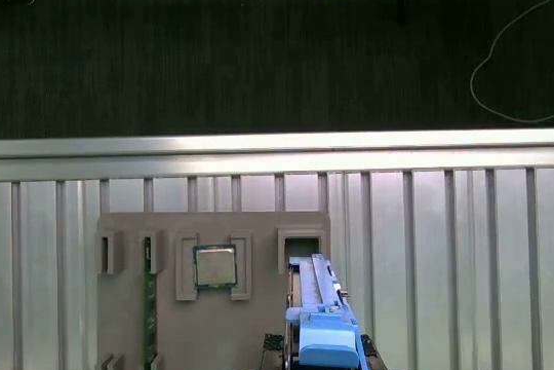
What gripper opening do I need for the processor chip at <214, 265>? ~35 mm.
